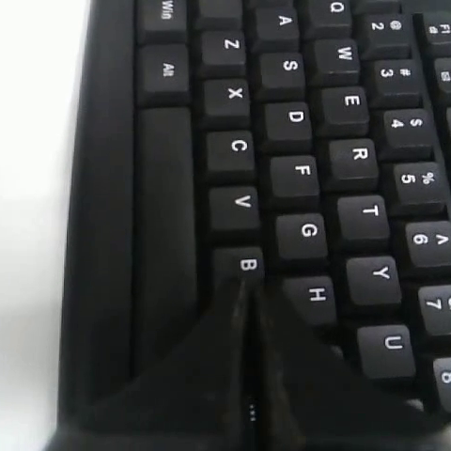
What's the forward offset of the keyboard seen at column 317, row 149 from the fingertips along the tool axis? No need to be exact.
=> 4 cm ahead.
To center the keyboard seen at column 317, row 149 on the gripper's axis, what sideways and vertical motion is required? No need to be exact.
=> The sideways and vertical offset from the gripper's axis to the keyboard seen at column 317, row 149 is 2 cm to the right and 4 cm up.
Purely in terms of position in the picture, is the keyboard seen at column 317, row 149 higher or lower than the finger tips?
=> In the picture, the keyboard seen at column 317, row 149 appears higher than the finger tips.
